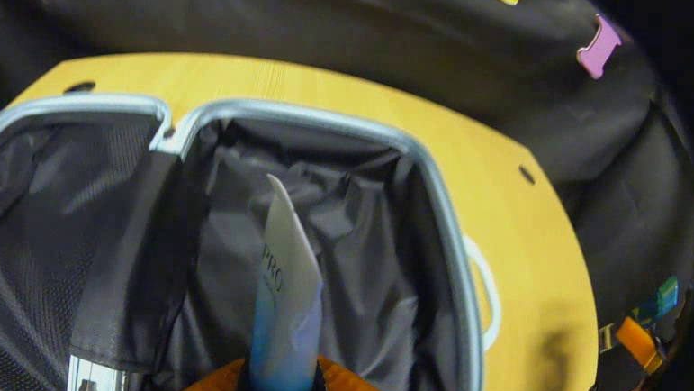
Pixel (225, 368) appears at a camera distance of 10.3 centimetres.
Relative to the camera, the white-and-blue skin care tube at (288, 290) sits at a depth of 8.8 centimetres.
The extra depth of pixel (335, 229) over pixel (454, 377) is 10.0 centimetres.
